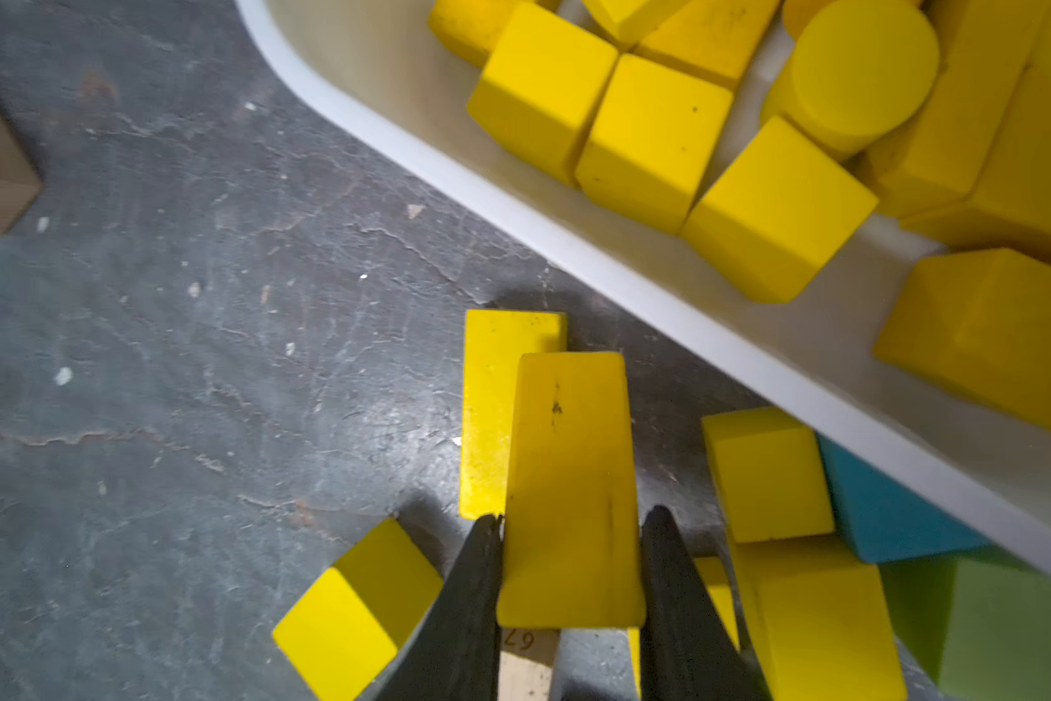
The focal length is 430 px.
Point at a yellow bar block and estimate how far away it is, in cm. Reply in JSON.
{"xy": [574, 523], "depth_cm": 8.9}
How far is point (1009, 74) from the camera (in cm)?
9.3
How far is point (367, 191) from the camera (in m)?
0.153
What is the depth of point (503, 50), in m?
0.111
